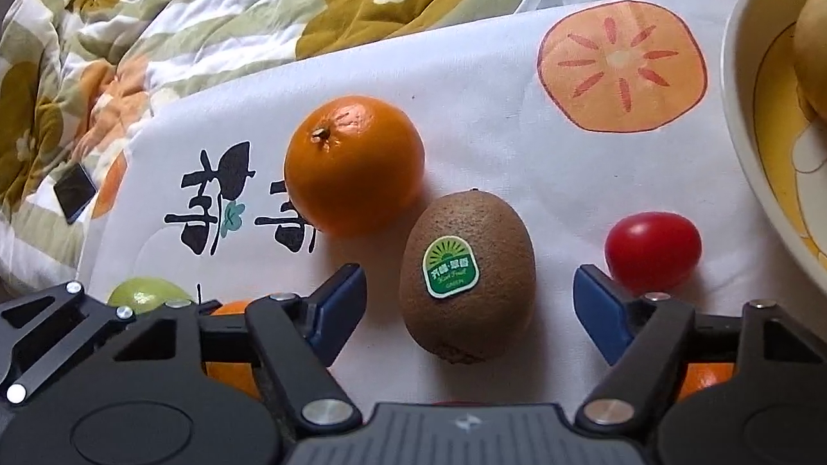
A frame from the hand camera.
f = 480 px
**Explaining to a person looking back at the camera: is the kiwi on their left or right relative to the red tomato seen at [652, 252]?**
Right.

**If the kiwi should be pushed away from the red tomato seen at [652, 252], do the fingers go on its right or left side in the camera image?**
Right.

